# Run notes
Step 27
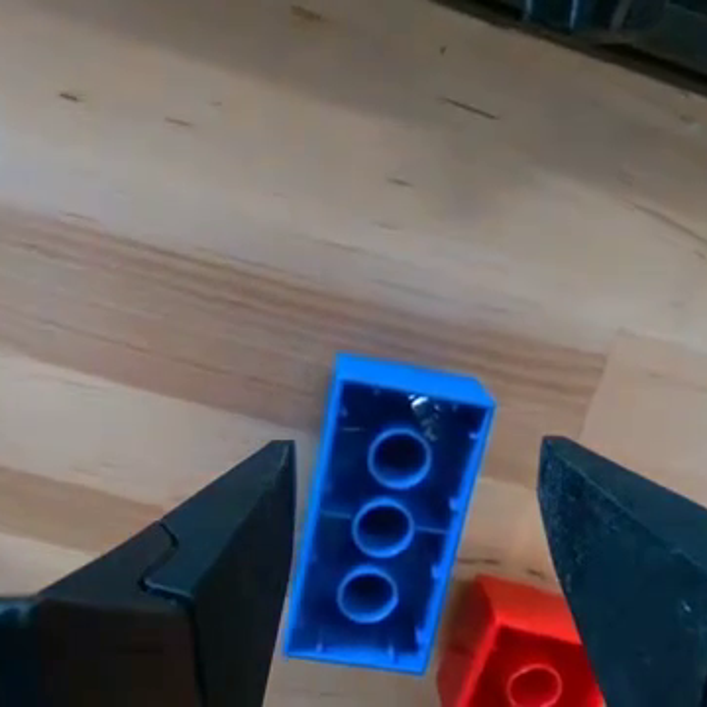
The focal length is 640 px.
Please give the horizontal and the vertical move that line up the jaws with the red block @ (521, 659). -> Shift it 2.7 cm to the right and 6.3 cm down.
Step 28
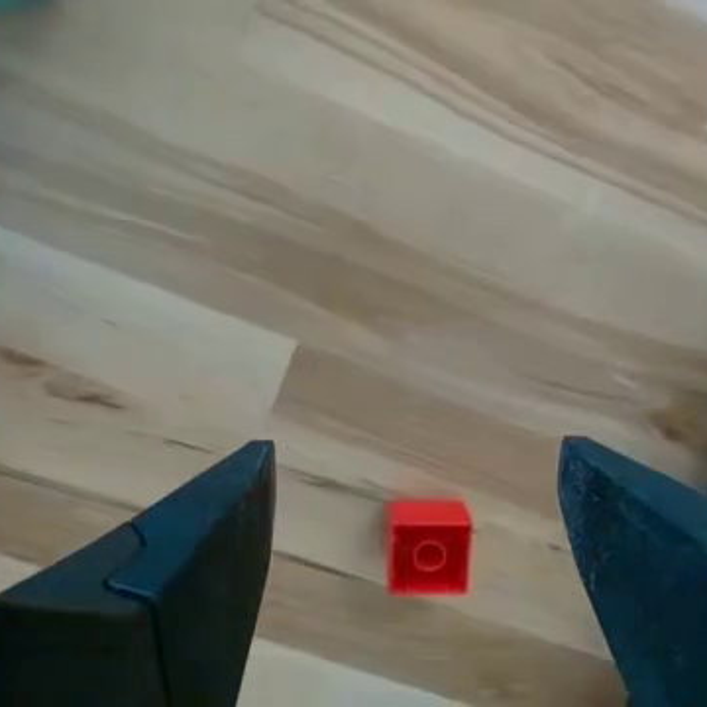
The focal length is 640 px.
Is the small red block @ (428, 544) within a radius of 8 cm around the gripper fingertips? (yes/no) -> No
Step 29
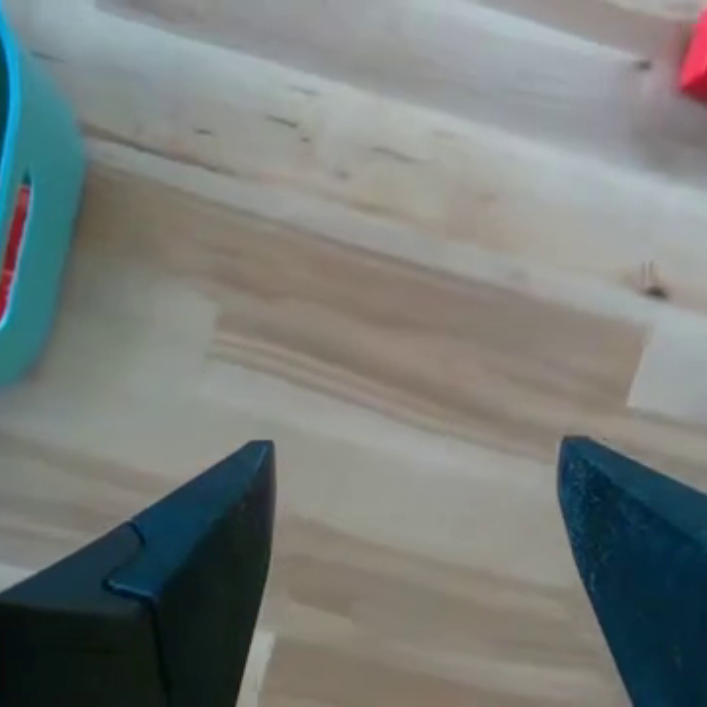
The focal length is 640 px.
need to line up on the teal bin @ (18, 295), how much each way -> Move the gripper 12.1 cm to the left and 0.2 cm up.
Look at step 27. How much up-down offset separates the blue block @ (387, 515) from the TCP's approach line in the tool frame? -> Looks like 2.1 cm down.
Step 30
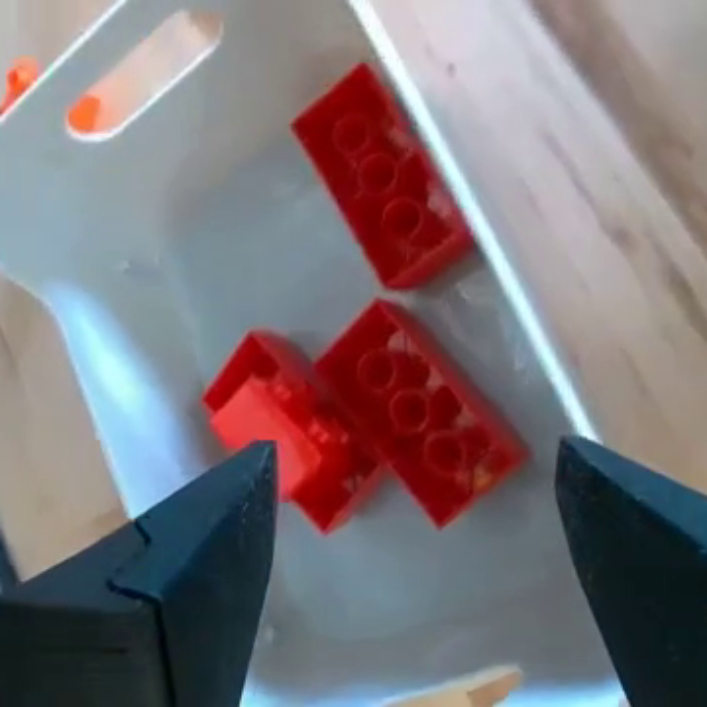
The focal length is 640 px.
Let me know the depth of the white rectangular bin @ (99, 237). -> Depth: 23.0 cm.
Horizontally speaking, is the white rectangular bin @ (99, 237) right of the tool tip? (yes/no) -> No
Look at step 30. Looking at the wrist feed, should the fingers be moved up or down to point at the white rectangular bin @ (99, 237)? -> Go up to aim at the white rectangular bin @ (99, 237).
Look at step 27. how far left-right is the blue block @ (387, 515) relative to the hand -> Roughly 0.5 cm to the left for the blue block @ (387, 515).
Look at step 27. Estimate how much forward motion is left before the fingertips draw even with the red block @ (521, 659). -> Roughly 1.8 cm.
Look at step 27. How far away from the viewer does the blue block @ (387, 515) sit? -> Approximately 13.0 cm.
